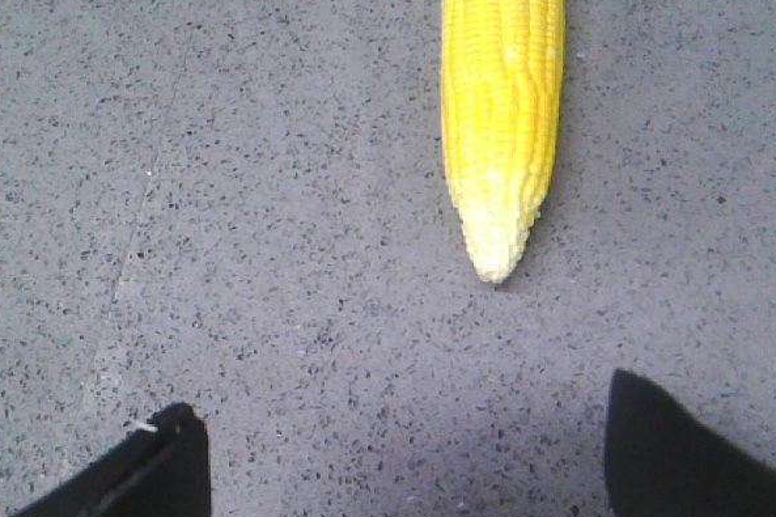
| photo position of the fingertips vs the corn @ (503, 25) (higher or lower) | Lower |
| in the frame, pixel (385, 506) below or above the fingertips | Below |
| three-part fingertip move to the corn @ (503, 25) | Right: 1.4 in, up: 2.8 in, forward: 6.5 in |
